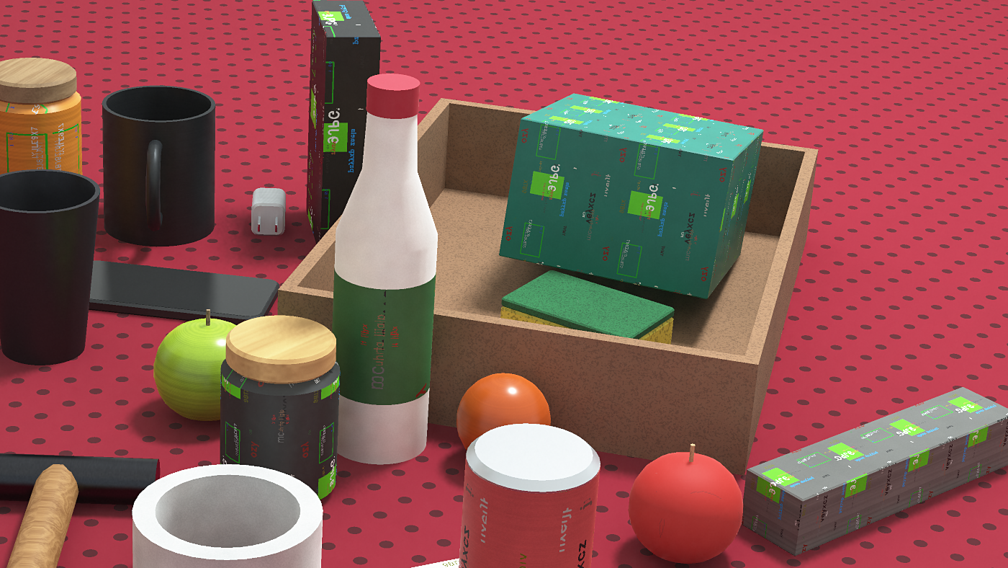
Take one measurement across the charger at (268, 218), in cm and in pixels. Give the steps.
Real span ≈ 3.7 cm
Opposite edges: (268, 188), (268, 235)
Span in the image = 235 - 188 = 47 px
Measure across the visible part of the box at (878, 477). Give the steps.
Real span ≈ 5.6 cm
Opposite edges: (859, 427), (892, 513)
Span in the image = √((892 - 859)² + (513 - 427)²) = 92 px
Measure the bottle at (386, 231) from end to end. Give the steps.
Real span ≈ 23.6 cm
Opposite edges: (377, 464), (393, 73)
Span in the image = √((393 - 377)² + (464 - 73)²) = 391 px
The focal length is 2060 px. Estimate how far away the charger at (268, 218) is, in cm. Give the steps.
Distance = focal length × real span / span in the image = 2060 × 3.7 / 47 = 162.2 cm
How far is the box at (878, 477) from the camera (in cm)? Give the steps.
Distance = focal length × real span / span in the image = 2060 × 5.6 / 92 = 125.4 cm
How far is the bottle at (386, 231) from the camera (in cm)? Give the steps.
Distance = focal length × real span / span in the image = 2060 × 23.6 / 391 = 124.3 cm
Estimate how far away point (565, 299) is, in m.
1.386
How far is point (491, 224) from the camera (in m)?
1.594
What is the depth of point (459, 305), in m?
1.452
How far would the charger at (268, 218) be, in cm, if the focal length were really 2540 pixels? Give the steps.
Distance = focal length × real span / span in the image = 2540 × 3.7 / 47 = 200.0 cm
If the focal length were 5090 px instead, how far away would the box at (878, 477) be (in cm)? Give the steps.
Distance = focal length × real span / span in the image = 5090 × 5.6 / 92 = 309.8 cm
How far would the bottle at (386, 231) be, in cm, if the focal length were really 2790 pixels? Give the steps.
Distance = focal length × real span / span in the image = 2790 × 23.6 / 391 = 168.4 cm
